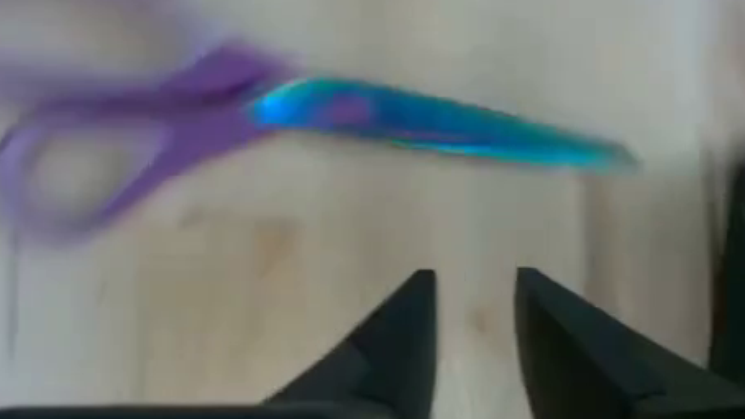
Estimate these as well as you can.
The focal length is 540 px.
**Question:** To get my fingers lined up with the purple-handled scissors, which way and how far do I move sideways? In inches, please. Round it. Return JSON. Use signs: + is right.
**Answer:** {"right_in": -3}

